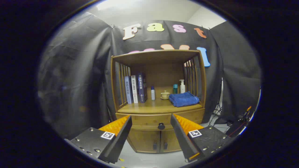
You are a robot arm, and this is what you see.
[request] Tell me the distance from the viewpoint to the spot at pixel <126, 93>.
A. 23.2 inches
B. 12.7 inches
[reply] A
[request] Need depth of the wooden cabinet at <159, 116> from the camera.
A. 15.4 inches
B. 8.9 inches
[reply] A
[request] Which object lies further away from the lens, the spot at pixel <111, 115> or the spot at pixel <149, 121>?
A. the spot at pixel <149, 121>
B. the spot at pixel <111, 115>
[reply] B
